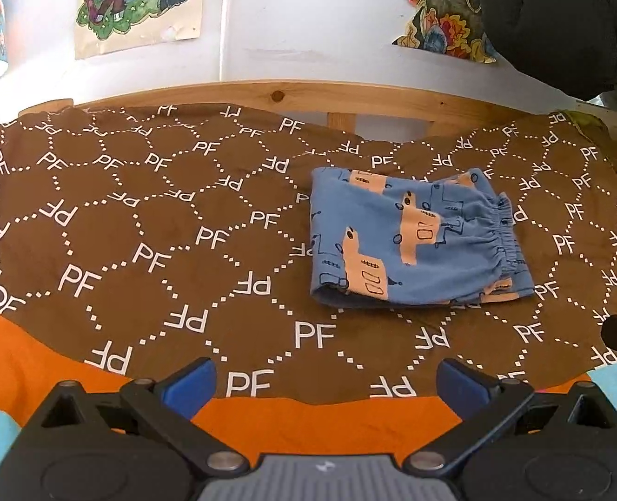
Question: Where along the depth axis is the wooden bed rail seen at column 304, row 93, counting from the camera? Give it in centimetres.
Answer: Close to 51.7 cm.

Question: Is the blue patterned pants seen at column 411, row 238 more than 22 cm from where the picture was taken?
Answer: Yes

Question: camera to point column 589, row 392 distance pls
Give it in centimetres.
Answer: Depth: 6.9 cm.

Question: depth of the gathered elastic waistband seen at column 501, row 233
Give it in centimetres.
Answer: 30.6 cm, roughly.

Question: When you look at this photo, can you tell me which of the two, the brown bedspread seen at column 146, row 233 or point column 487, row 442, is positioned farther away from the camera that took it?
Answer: The farther one is the brown bedspread seen at column 146, row 233.

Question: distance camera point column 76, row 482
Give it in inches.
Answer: Roughly 1.6 in.

